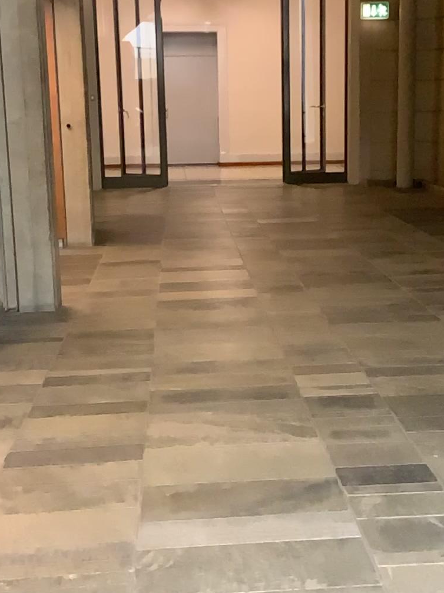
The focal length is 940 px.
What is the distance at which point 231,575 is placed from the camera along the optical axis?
2.34 meters

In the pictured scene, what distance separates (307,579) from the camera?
7.55ft

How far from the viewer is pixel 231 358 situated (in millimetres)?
4201

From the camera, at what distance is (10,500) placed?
281 centimetres

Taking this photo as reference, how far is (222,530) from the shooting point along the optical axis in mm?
2572

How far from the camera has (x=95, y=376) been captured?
13.2 feet

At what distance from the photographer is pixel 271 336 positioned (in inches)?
178

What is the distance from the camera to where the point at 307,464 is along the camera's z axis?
9.87 ft
